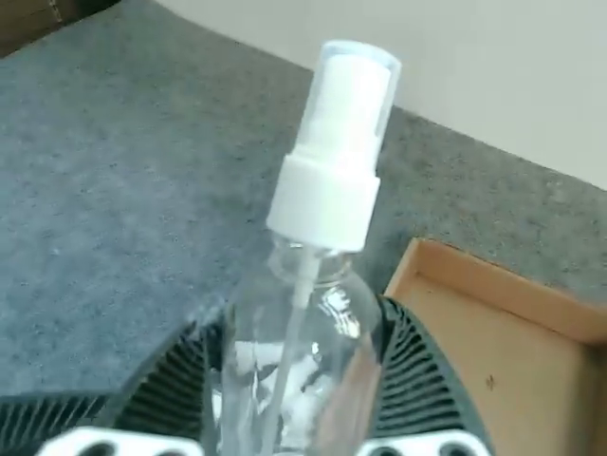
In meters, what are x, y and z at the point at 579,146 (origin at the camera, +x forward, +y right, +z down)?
(0.369, 0.228, -0.070)

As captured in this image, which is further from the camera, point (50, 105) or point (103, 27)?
point (103, 27)

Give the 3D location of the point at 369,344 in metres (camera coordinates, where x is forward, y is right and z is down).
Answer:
(0.108, 0.014, 0.029)

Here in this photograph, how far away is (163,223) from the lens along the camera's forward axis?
36.5 cm

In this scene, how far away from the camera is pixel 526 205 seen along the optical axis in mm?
368

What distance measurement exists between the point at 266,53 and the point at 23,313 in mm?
372

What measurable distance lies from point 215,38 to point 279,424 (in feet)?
1.730

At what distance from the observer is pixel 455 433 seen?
7.8cm

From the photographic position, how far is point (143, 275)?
335 millimetres

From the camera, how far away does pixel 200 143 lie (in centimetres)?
42.2

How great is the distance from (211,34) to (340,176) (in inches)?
20.58

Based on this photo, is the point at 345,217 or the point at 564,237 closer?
the point at 345,217

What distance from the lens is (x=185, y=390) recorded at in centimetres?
8.7

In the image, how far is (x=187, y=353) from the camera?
0.312ft

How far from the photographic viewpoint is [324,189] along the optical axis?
97 mm

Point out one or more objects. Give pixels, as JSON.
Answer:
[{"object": "clear bottle", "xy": [313, 327]}]

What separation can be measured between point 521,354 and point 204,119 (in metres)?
0.357

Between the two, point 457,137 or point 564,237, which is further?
point 457,137
